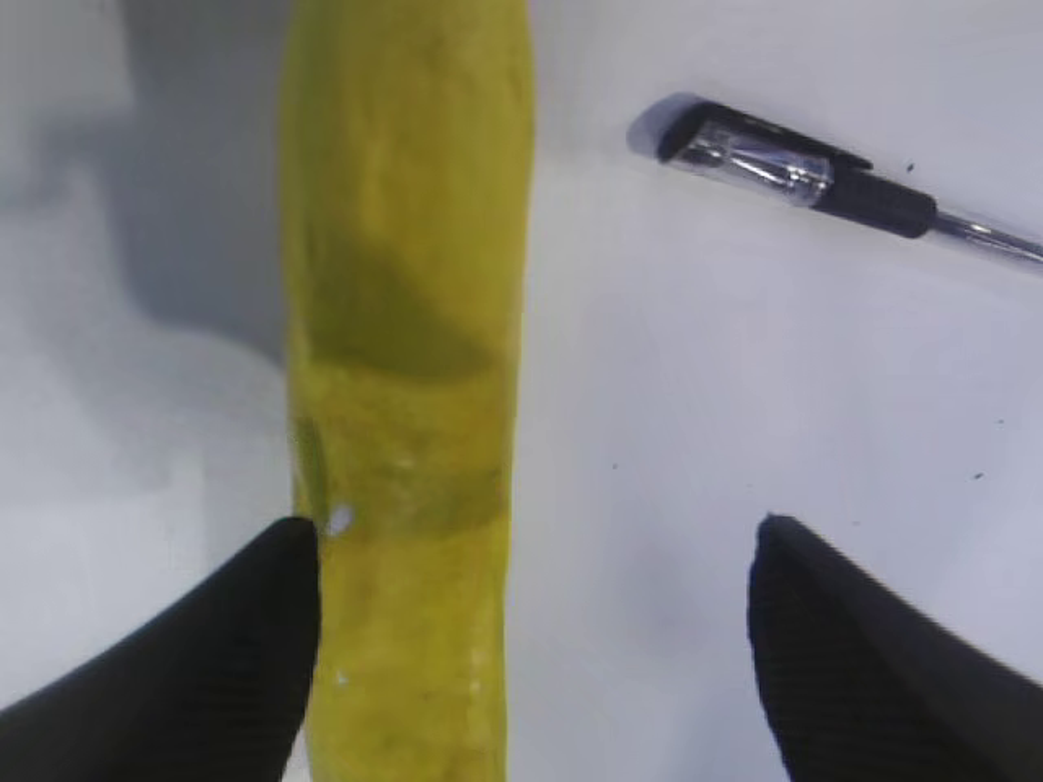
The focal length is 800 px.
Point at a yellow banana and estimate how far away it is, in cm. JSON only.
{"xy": [408, 142], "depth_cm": 10.0}
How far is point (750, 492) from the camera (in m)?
0.200
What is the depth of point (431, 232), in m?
0.106
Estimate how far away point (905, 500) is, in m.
0.222
